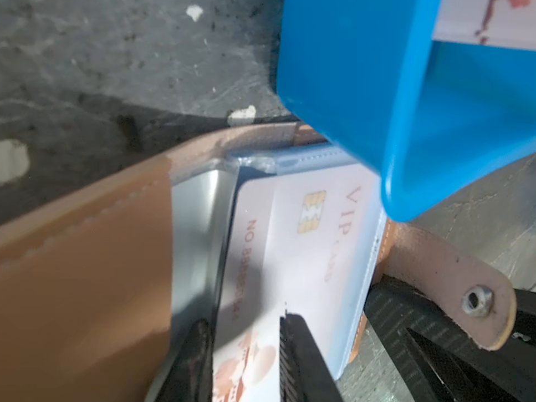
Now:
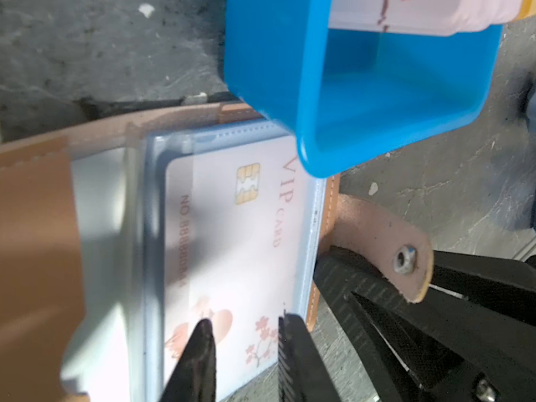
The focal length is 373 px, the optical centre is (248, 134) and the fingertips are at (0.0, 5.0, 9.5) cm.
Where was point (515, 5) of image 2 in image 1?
out of view
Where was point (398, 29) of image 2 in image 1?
[501, 42]
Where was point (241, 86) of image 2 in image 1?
[299, 101]
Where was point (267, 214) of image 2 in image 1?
[324, 246]
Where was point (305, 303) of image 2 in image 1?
[352, 334]
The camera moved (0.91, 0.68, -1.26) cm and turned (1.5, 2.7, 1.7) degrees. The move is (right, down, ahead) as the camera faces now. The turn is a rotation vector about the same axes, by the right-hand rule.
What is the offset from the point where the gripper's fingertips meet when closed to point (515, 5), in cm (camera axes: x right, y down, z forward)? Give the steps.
Same point in image 1: out of view, so can't triangulate
Depth by eye ≈ 9.9 cm
Right of the camera ≈ 7.1 cm
Down from the camera ≈ -3.2 cm
From the fingertips = (right, down, depth) − fingertips = (7.1, -3.2, 9.9) − (0.0, 5.0, 9.5) = (7.1, -8.2, 0.4) cm
Between the fingers? no
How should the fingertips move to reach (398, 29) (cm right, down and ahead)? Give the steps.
Same point in image 1: (501, 42)
Lens distortion: small
With the camera's turn undone = (501, 42) rotated by (-1.5, -2.7, -1.7) degrees = (472, 48)
Shift in x = 472 − 398 = 74 px
Pixels from centre = 472 − 248 = 224 px
Depth = (focal length × move right − pixels from centre × move ahead) / shift = (373 × 0.91 − 224 × (-1.26)) / 74 = (339.43 − (-282.24)) / 74 = 621.67 / 74 = 8.4 cm
Right of the camera ≈ 3.4 cm
Down from the camera ≈ -2.2 cm
From the fingertips = (right, down, depth) − fingertips = (3.4, -2.2, 8.4) − (0.0, 5.0, 9.5) = (3.4, -7.2, -1.1) cm
Between the fingers? no
